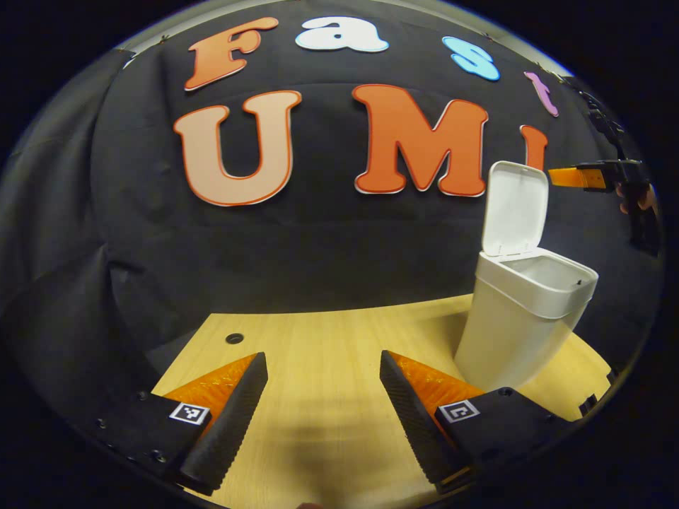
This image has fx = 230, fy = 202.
Comparing the spot at x=216, y=382 and the spot at x=489, y=288, the smaller distance from the camera belongs to the spot at x=216, y=382.
From the viewpoint of this photo, the spot at x=459, y=244 is 580 mm away.
Relative to the camera, the spot at x=356, y=276 sits at a depth of 581 mm.
